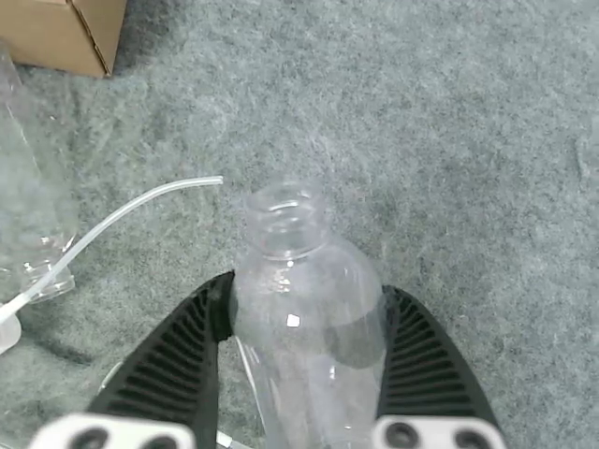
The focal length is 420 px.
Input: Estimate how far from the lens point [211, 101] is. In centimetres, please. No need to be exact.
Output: 22 centimetres.
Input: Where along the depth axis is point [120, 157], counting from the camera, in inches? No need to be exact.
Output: 8 inches.
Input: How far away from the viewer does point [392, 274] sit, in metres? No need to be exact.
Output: 0.22 metres.
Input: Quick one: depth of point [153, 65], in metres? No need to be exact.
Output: 0.21 metres.
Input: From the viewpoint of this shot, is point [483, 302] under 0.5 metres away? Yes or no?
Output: Yes.
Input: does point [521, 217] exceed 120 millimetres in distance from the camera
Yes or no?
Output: Yes.
